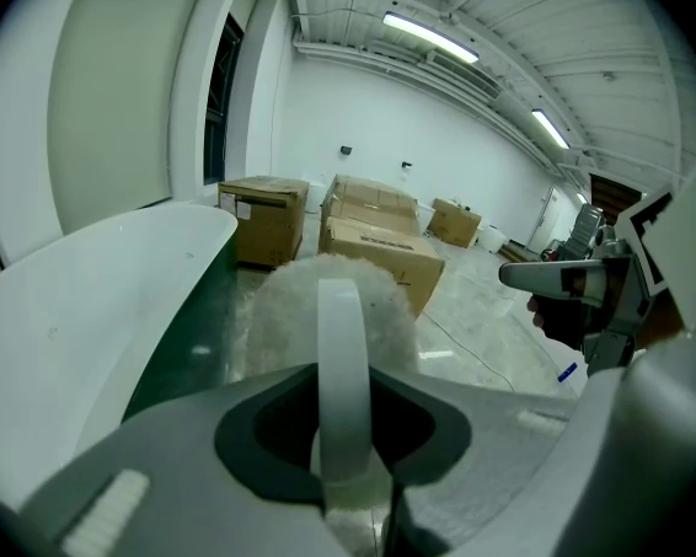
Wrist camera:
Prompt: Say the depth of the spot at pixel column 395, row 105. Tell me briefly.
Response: Close to 2.19 m.

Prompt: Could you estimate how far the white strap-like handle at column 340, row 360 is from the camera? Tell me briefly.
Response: It's about 0.08 m away.

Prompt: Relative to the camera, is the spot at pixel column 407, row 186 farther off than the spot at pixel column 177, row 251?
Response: yes

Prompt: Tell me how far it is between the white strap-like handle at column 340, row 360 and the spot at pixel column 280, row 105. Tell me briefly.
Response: Around 2.91 m, point to point.

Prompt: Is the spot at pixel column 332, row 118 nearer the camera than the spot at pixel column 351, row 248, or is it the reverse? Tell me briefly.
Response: The spot at pixel column 351, row 248 is nearer the lens.

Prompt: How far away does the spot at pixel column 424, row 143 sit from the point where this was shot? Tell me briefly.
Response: Depth: 2.55 m.

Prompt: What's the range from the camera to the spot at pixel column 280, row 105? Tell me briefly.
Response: About 1.73 m from the camera.

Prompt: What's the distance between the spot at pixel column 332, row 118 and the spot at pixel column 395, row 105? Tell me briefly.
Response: 1.01 m or so.

